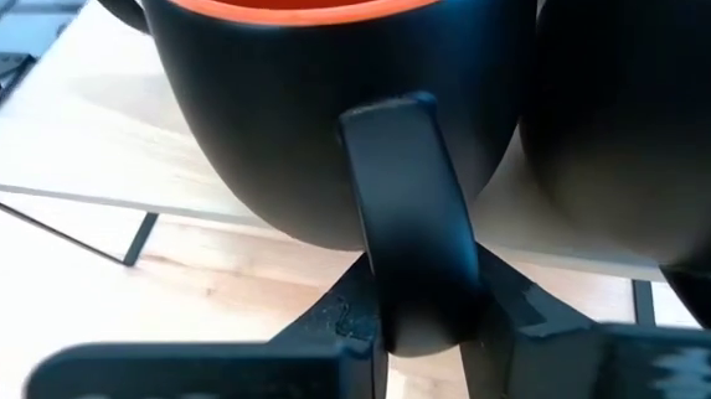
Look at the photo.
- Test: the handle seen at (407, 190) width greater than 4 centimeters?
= no
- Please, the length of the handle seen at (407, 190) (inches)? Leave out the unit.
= 2.0
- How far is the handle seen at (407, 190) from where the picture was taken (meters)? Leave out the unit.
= 0.073
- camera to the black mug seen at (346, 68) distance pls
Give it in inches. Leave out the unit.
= 3.0
